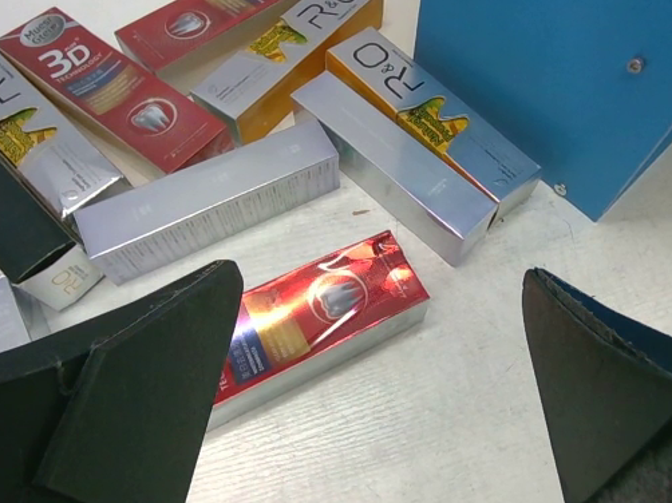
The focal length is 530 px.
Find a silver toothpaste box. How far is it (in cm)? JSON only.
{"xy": [157, 224], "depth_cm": 32.6}
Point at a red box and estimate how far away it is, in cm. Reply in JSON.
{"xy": [93, 80], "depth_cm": 38.6}
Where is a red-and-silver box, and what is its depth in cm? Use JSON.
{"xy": [181, 40], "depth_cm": 41.0}
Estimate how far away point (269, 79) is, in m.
0.397
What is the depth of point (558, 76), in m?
0.337
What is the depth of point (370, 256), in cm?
32.7
